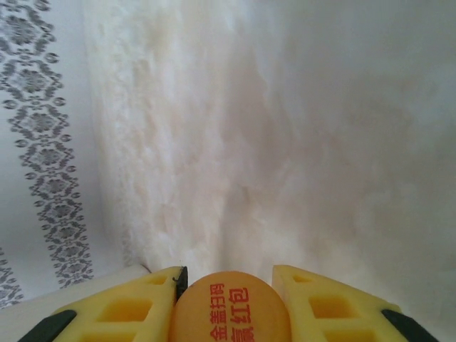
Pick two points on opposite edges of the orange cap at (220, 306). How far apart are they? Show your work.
Physical span ~ 2.9 cm
Edge pixels: (175, 306), (285, 306)
Span in the image = 285 - 175 = 110 px
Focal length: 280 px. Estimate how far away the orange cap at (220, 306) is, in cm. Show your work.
Depth = focal length * physical span / span in the image = 280 * 2.9 / 110 = 7.4 cm
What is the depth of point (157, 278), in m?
0.081
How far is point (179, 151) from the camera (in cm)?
20.3
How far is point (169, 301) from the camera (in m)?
0.071
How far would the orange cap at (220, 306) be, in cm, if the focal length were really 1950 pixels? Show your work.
Depth = focal length * physical span / span in the image = 1950 * 2.9 / 110 = 51.4 cm
